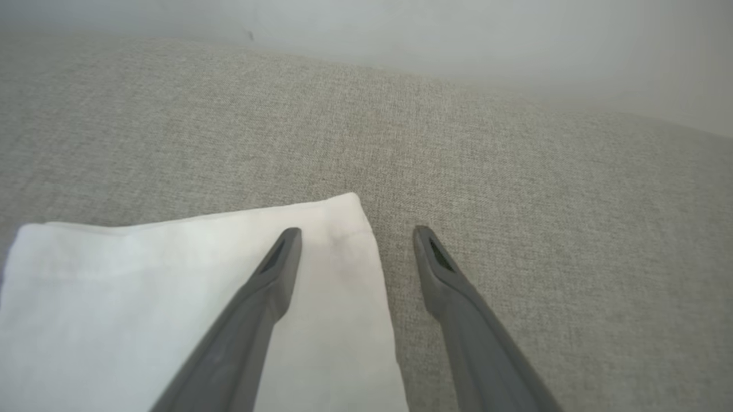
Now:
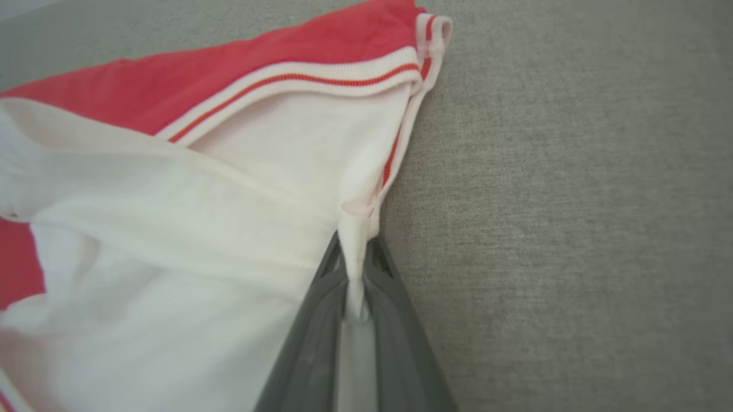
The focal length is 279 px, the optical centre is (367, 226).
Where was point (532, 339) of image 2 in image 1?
out of view
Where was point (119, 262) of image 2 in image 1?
out of view
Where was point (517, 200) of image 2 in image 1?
out of view
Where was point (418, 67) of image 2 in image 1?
out of view
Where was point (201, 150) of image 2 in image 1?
out of view
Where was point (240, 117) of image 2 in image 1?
out of view
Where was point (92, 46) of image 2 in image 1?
out of view
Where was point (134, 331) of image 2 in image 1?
out of view
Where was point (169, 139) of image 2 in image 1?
out of view
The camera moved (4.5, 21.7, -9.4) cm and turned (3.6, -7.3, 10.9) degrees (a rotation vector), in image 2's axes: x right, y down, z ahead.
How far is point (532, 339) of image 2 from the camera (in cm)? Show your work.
Same point in image 1: out of view, so can't triangulate
Estimated depth: about 7.7 cm
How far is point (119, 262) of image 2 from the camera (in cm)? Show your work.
Same point in image 1: out of view, so can't triangulate
Estimated depth: about 10.5 cm
